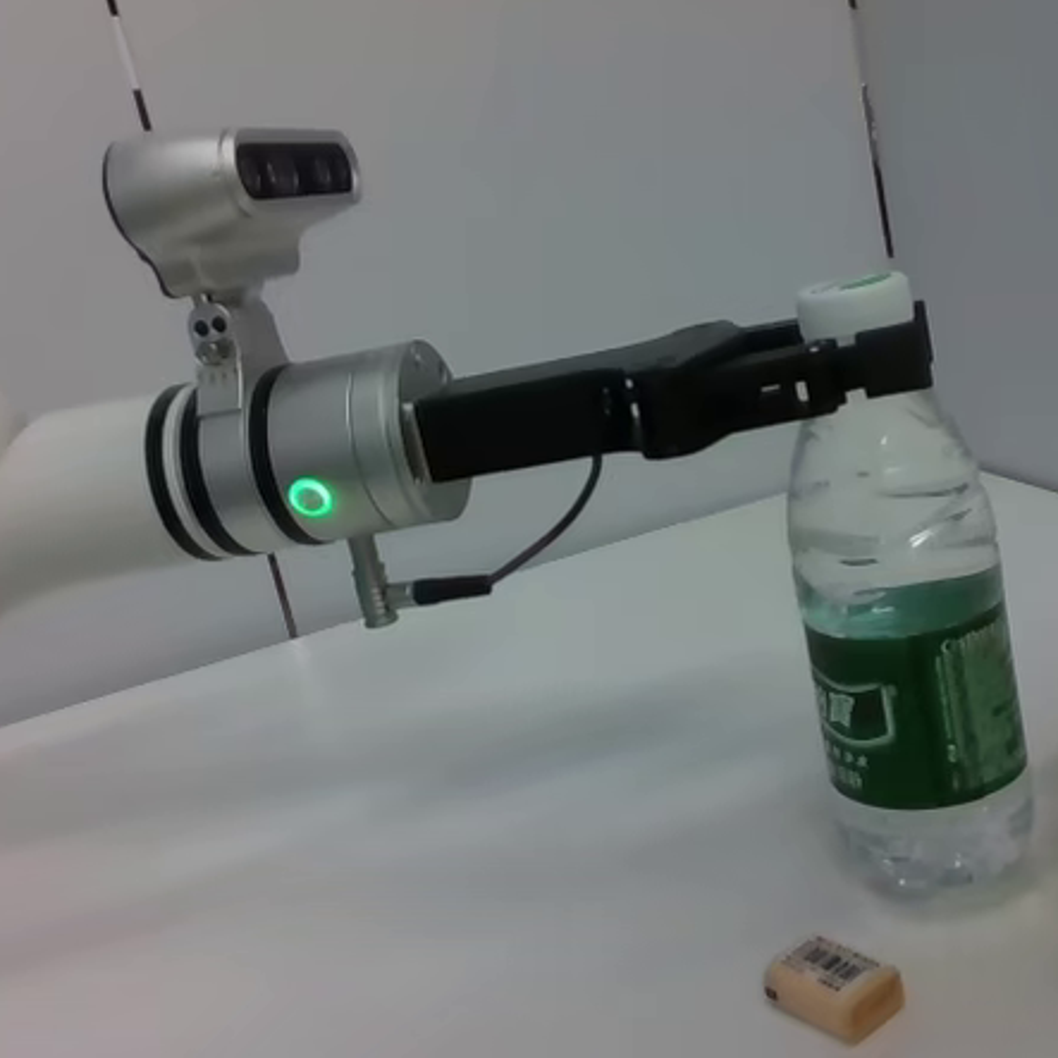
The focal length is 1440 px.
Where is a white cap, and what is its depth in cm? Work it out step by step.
Position in the image: (853, 302)
Opposite edges: (798, 320), (910, 297)
Size in pixels = sqrt((910 - 798)^2 + (320 - 297)^2) = 114 px
Physical size: about 3.1 cm
Depth = focal length * physical size / size in pixels = 1440 * 3.1 / 114 = 39.2 cm
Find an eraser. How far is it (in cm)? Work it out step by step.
Position in the image: (834, 987)
Opposite edges: (777, 959), (892, 1017)
Size in pixels = sqrt((892 - 777)^2 + (1017 - 959)^2) = 129 px
Physical size: about 3.3 cm
Depth = focal length * physical size / size in pixels = 1440 * 3.3 / 129 = 36.8 cm
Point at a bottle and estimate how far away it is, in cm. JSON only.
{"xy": [906, 653], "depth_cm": 40.3}
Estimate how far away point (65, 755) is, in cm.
68.1
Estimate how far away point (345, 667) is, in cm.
72.4
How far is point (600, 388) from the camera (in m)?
0.41
